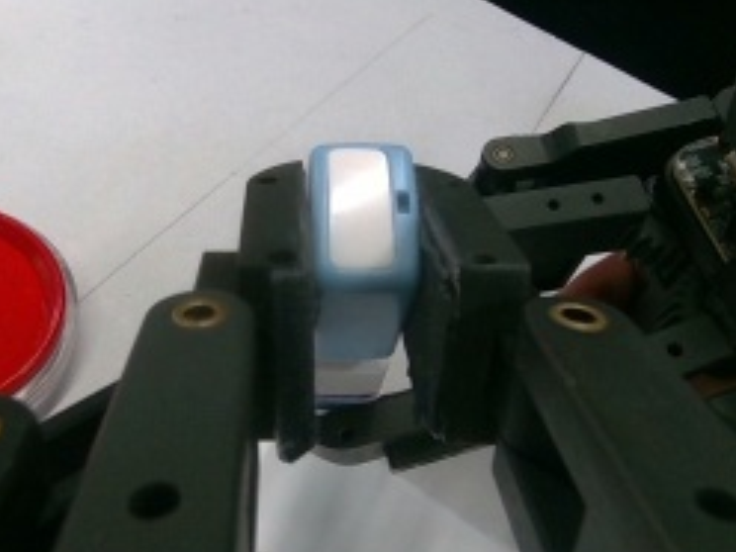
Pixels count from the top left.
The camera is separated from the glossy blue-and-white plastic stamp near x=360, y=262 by 10 cm.
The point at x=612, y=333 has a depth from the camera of 8 cm.
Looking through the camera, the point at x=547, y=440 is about 8 cm away.
